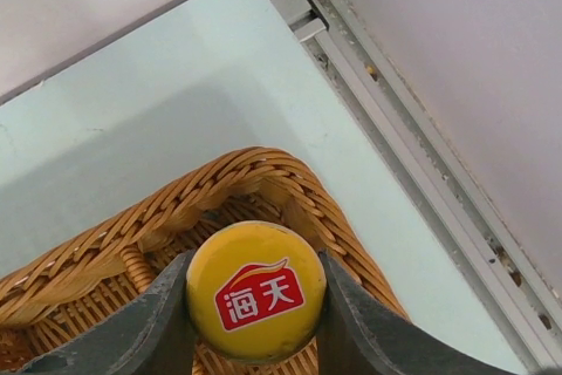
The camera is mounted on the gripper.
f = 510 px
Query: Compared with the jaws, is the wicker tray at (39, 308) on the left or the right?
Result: Hmm, left.
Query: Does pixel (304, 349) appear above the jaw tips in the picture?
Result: No.
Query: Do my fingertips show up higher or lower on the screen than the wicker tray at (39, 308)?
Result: The fingertips are higher in the picture.
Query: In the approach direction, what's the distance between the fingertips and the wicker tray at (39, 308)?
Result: Looks like 5.2 cm.
